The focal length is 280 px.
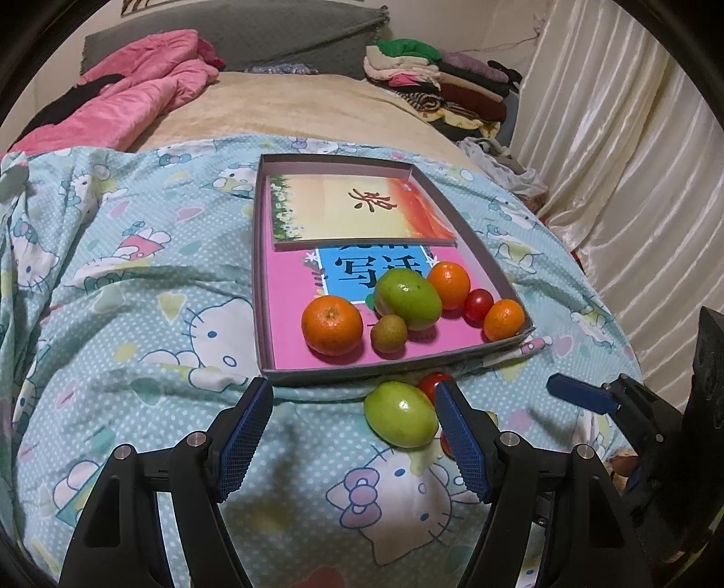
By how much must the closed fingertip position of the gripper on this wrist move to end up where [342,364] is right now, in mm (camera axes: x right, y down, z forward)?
(-10, 3, 59)

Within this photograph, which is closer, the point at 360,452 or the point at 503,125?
the point at 360,452

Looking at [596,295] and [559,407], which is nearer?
[559,407]

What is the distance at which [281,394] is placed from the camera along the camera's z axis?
158 millimetres

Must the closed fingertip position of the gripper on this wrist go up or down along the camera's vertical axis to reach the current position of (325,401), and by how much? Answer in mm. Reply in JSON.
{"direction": "down", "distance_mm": 24}

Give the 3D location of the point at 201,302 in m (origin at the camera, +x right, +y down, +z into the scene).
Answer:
(-0.120, -0.005, 0.193)

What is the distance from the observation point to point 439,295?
0.223 metres

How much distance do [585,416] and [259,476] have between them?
305mm

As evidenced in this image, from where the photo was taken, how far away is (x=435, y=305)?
0.199 m

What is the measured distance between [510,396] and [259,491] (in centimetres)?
20.8

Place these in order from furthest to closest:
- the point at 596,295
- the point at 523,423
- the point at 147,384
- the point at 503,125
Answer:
1. the point at 503,125
2. the point at 596,295
3. the point at 523,423
4. the point at 147,384

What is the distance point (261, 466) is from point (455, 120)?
177.2cm

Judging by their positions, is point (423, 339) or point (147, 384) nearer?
point (147, 384)

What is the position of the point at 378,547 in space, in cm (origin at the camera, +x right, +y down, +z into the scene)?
(1.3, 14.2, 12.2)

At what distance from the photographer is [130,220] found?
22.2 cm

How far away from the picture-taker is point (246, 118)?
476 mm

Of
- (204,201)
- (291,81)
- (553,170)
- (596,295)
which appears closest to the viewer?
(204,201)

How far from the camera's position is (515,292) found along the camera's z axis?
0.767ft

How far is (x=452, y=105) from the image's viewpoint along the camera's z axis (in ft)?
4.137

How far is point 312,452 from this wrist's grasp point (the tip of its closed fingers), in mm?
61

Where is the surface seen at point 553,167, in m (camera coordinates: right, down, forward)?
(1.150, -0.834, 1.173)

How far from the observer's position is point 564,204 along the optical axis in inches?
43.47

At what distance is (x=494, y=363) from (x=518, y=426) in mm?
60

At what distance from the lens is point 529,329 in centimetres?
20.6

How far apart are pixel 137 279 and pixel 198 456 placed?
191mm

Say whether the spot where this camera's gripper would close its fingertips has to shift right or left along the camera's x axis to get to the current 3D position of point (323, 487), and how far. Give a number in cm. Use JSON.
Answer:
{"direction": "left", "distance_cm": 1.9}

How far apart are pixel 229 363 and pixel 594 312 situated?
1.537 feet
